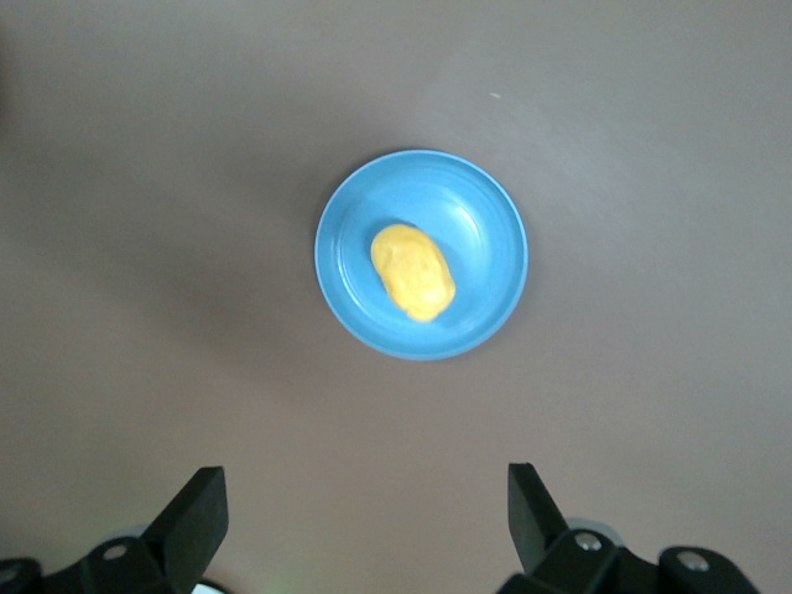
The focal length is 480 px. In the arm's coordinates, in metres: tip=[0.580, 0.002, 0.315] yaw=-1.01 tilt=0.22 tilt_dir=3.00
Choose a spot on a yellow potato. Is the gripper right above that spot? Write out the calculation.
Yellow potato: at (408, 260)
Where the gripper would land: (426, 283)
Gap right in the picture ≈ -0.015 m
Gap up in the picture ≈ 0.020 m
Picture right, in the arm's axes = (cos(yaw), sin(yaw)) = (cos(-1.01), sin(-1.01)) = (0.532, -0.847)
Picture up, in the arm's axes = (-sin(yaw), cos(yaw)) = (0.847, 0.532)
Move = gap right * picture right + gap up * picture up = -0.015 * (0.532, -0.847) + 0.020 * (0.847, 0.532) = (0.009, 0.023) m
New position = tip + move = (0.580, 0.002) + (0.009, 0.023) = (0.589, 0.025) m
Distance to move = sqrt(0.009^2 + 0.023^2) = 0.025 m
Lined up (within 0.02 m)? 0.025 >= 0.02, so no
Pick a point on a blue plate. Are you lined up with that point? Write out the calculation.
Blue plate: at (430, 191)
Where the gripper would land: (426, 283)
Gap right in the picture ≈ -0.001 m
Gap up in the picture ≈ 0.076 m
Picture right, in the arm's axes = (cos(yaw), sin(yaw)) = (cos(-1.01), sin(-1.01)) = (0.532, -0.847)
Picture up, in the arm's axes = (-sin(yaw), cos(yaw)) = (0.847, 0.532)
Move = gap right * picture right + gap up * picture up = -0.001 * (0.532, -0.847) + 0.076 * (0.847, 0.532) = (0.064, 0.041) m
New position = tip + move = (0.580, 0.002) + (0.064, 0.041) = (0.644, 0.043) m
Distance to move = sqrt(0.064^2 + 0.041^2) = 0.076 m
Lined up (within 0.02 m)? 0.076 >= 0.02, so no
